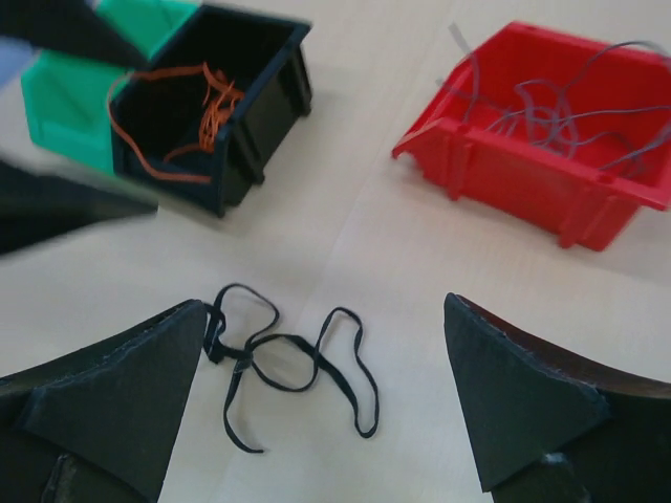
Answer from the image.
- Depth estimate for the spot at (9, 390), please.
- 0.070 metres
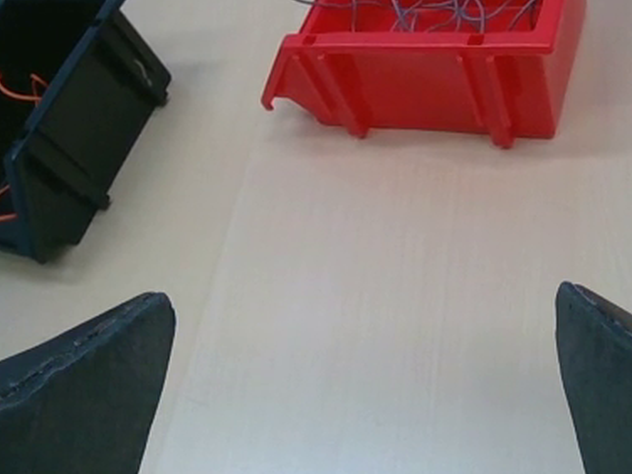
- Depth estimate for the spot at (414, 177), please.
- 0.365 metres
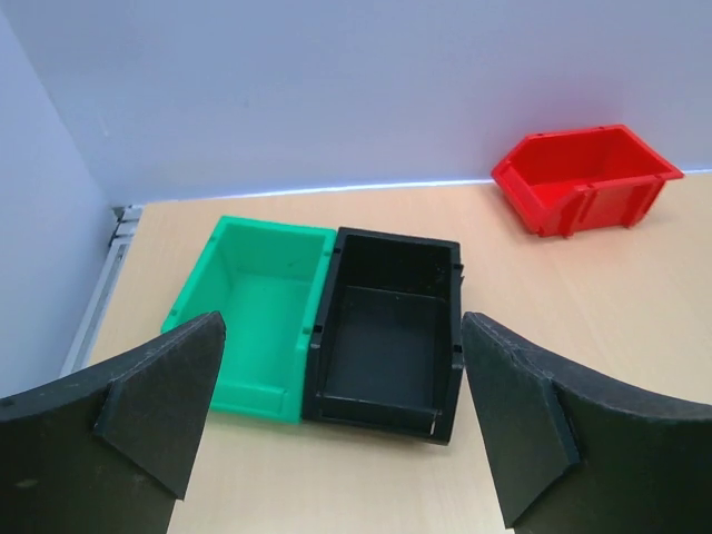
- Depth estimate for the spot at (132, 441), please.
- 0.091 metres
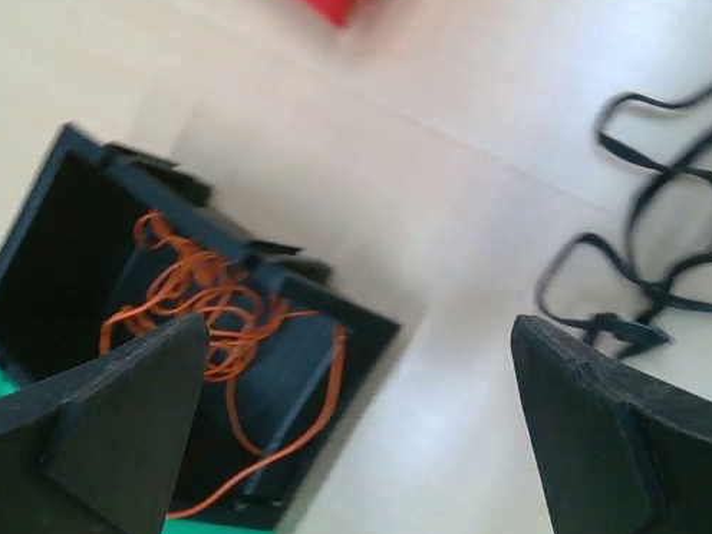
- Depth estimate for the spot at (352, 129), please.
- 0.298 metres
